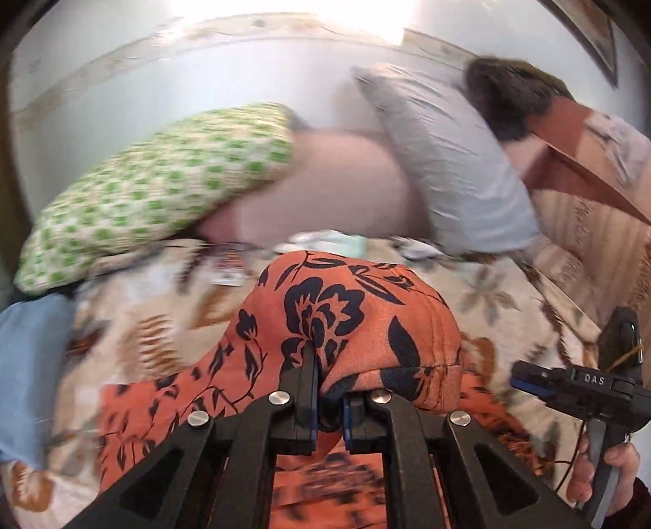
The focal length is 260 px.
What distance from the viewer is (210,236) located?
51.4 centimetres

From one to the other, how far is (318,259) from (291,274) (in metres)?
0.016

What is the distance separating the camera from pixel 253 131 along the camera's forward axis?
40.5cm

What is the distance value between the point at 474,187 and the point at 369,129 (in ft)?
1.087

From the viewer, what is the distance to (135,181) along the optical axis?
353mm

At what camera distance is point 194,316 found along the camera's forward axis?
35.4 cm

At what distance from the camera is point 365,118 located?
72.5 cm

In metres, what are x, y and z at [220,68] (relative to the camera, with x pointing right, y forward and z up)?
(-0.298, 0.539, 0.568)

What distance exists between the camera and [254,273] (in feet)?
1.449

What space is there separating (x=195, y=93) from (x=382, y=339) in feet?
2.684

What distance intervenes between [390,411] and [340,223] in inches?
19.72

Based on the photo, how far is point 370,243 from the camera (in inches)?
20.82

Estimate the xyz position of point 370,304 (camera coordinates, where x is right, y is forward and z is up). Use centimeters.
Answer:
(1.8, 10.4, -1.6)

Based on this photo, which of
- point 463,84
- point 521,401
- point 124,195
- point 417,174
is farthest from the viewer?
point 463,84

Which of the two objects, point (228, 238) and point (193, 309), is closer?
point (193, 309)

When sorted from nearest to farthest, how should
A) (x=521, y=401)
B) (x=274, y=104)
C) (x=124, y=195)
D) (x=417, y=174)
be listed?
(x=521, y=401), (x=124, y=195), (x=274, y=104), (x=417, y=174)

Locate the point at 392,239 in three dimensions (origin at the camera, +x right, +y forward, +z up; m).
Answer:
(0.143, 0.542, 0.053)

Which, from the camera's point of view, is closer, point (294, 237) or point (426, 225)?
point (294, 237)

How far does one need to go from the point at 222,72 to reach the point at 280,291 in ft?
2.471

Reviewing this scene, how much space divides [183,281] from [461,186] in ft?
1.838

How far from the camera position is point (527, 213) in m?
0.504

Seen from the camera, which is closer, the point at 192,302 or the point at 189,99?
the point at 192,302

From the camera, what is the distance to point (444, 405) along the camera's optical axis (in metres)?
0.099
